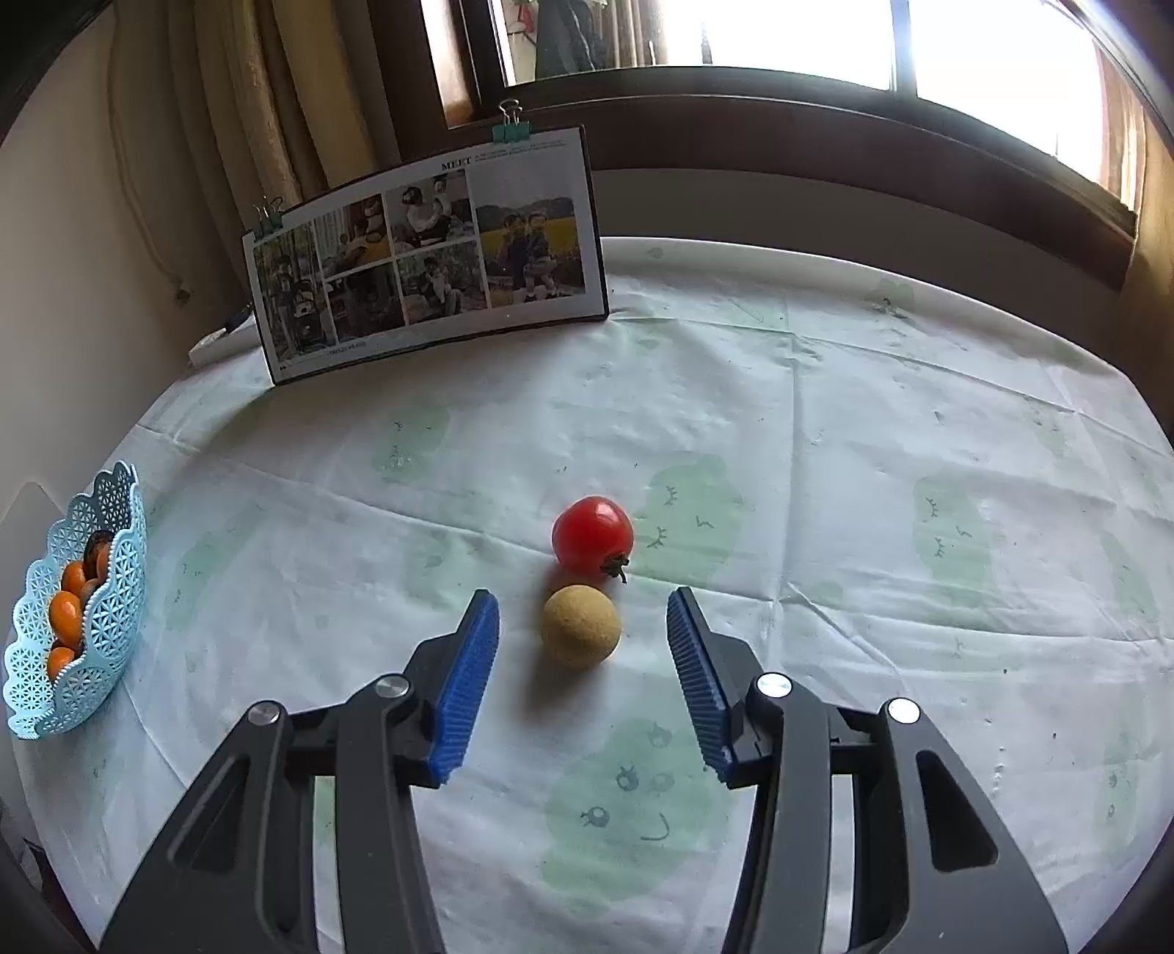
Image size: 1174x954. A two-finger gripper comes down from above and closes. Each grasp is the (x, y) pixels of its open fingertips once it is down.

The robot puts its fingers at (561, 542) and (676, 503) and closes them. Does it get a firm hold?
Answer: No

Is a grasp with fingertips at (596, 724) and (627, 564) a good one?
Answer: No

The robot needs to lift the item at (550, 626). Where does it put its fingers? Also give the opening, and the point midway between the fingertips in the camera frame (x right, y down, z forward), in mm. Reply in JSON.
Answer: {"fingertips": [[513, 657], [648, 612]], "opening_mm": 48, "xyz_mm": [-1, 50, 144]}

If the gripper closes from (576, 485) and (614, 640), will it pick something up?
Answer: No

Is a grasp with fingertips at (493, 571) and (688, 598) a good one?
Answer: No

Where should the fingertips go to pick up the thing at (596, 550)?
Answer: [[527, 561], [659, 534]]

